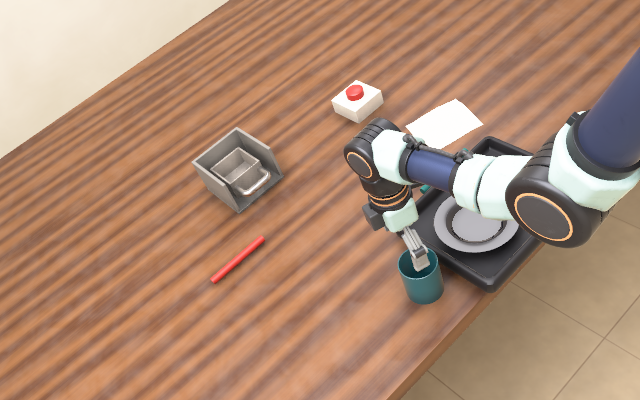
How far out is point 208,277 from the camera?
4.132 ft

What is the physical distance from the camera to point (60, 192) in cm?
162.4

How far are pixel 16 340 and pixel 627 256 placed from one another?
1.713 metres

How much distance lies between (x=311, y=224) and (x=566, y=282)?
995 mm

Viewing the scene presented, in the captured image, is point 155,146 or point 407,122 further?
point 155,146

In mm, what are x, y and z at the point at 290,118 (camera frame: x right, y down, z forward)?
(-77, -212, 1547)

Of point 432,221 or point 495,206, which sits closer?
point 495,206

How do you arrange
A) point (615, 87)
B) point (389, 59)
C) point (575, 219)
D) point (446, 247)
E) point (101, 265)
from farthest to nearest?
point (389, 59) > point (101, 265) > point (446, 247) > point (575, 219) > point (615, 87)

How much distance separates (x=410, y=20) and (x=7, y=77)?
155.9cm

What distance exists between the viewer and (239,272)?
1244 mm

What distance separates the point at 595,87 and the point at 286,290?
2.631 ft

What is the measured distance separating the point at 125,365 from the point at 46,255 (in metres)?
0.454

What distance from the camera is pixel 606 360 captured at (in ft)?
5.447

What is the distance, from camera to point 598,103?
507mm

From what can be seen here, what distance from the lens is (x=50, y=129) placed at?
186.9 cm

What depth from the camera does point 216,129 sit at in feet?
5.282

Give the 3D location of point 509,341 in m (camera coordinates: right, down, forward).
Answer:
(0.565, 0.422, 1.778)

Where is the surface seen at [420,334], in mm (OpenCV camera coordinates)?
(173, 232, 1029)

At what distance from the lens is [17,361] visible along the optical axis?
1.257 meters

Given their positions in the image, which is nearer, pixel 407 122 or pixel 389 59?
pixel 407 122

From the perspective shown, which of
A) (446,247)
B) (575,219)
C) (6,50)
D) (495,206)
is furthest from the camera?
(6,50)

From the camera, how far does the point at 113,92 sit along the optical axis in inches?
75.20

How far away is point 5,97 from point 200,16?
0.886 meters
